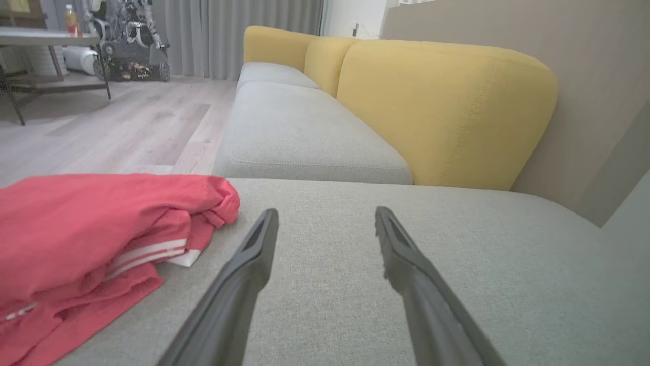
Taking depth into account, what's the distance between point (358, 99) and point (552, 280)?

44 inches

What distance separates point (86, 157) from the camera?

44 inches

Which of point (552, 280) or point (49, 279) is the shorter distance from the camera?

point (49, 279)

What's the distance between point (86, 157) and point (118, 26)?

93 inches

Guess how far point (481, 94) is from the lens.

24 inches

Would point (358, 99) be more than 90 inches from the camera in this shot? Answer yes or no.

no

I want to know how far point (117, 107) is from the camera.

69 inches

